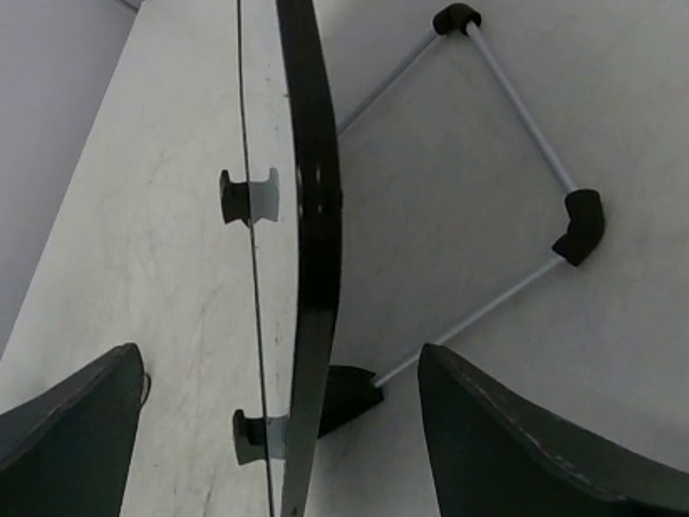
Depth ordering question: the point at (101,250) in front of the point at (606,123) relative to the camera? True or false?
false
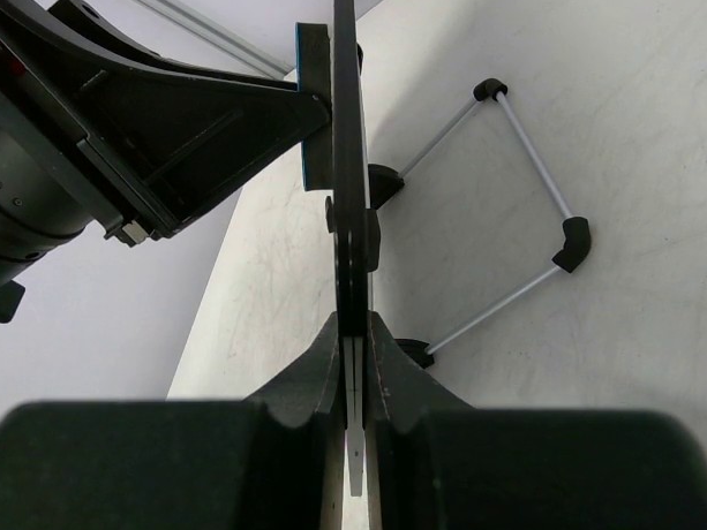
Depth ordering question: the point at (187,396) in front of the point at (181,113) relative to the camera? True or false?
false
